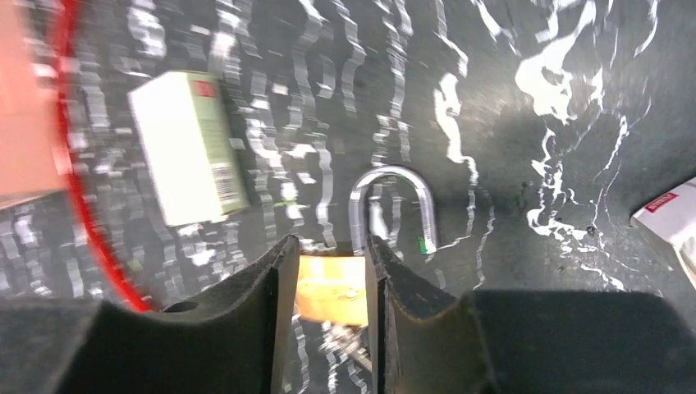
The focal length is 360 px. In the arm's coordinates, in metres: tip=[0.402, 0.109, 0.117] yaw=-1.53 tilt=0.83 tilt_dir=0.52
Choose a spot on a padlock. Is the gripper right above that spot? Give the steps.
Padlock: at (329, 297)
Going straight down, the gripper lands at: (403, 205)
Gap right in the picture ≈ -0.050 m
Gap up in the picture ≈ -0.069 m
Picture right, in the arm's axes = (cos(yaw), sin(yaw)) = (cos(-1.53), sin(-1.53)) = (0.041, -0.999)
Picture up, in the arm's axes = (-sin(yaw), cos(yaw)) = (0.999, 0.041)
Move = gap right × picture right + gap up × picture up = -0.050 × (0.041, -0.999) + (-0.069) × (0.999, 0.041) = (-0.071, 0.047) m
Goal = tip + move = (0.402, 0.109) + (-0.071, 0.047) = (0.331, 0.156) m
Length of the move = √((-0.071)² + 0.047²) = 0.085 m
Lined up (within 0.02 m)? 0.085 ≥ 0.02, so no
